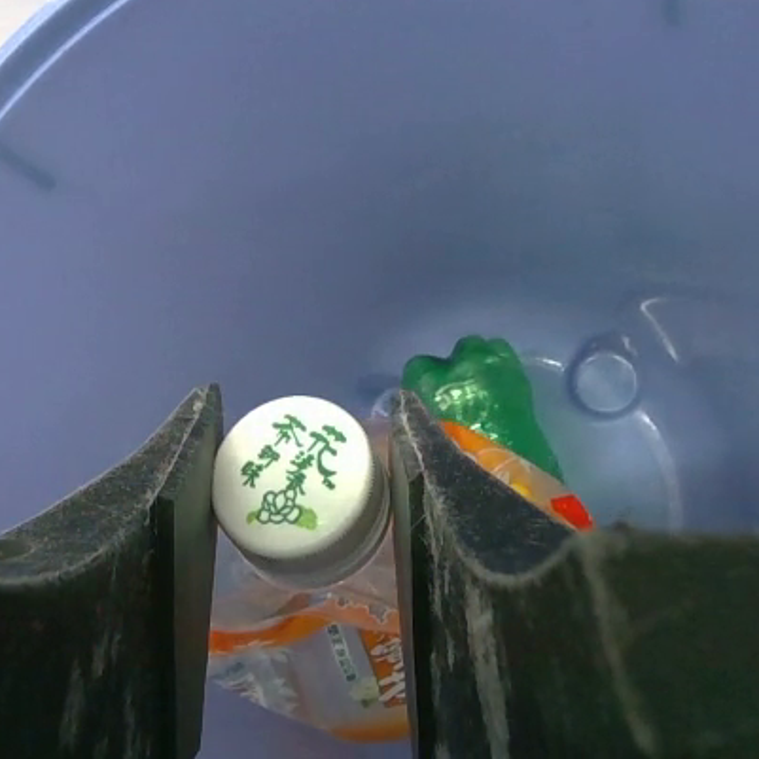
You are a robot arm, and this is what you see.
**What distance is the round blue plastic bin at (231, 182) from the robot's fingertips?**
0.12 m

